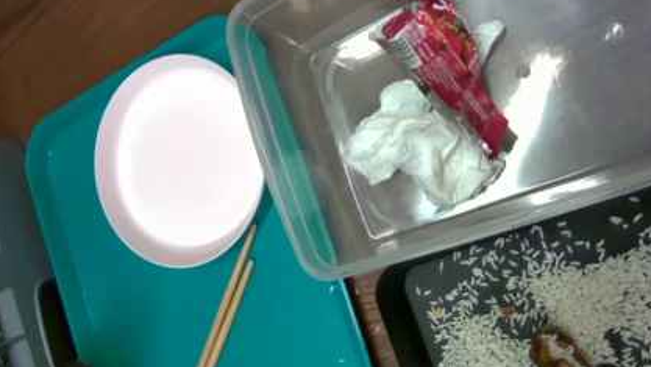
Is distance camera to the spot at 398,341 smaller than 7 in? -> No
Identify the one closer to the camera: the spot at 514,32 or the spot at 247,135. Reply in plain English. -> Looks like the spot at 514,32.
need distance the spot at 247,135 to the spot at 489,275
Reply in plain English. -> roughly 9.0 in
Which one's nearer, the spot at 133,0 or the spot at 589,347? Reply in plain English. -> The closer one is the spot at 589,347.
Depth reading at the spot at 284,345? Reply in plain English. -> Estimated at 16.8 in.
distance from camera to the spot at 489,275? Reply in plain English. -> Close to 14.1 in.
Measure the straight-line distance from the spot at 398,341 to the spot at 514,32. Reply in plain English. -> I get 9.4 in.
